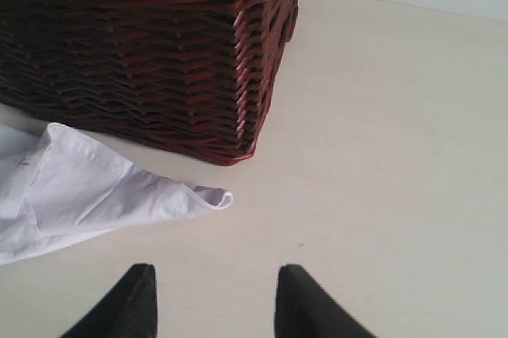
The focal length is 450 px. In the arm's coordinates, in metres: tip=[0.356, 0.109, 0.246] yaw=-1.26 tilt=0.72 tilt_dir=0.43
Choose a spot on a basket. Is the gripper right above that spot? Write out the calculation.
Basket: pixel (127, 54)
Spot straight below the gripper: (242, 326)
Offset right in the image ~ -0.074 m
Offset up in the image ~ 0.174 m
Image right, in the arm's axes = (cos(yaw), sin(yaw)) = (cos(-1.26), sin(-1.26)) = (0.306, -0.952)
Image up, in the arm's axes = (-sin(yaw), cos(yaw)) = (0.952, 0.306)
Move = offset right * image right + offset up * image up = -0.074 * (0.306, -0.952) + 0.174 * (0.952, 0.306) = (0.143, 0.124) m
New position = tip + move = (0.356, 0.109) + (0.143, 0.124) = (0.499, 0.233) m
Distance to move = sqrt(0.143**2 + 0.124**2) = 0.189 m
Lined up (within 0.02 m)? 0.189 >= 0.02, so no
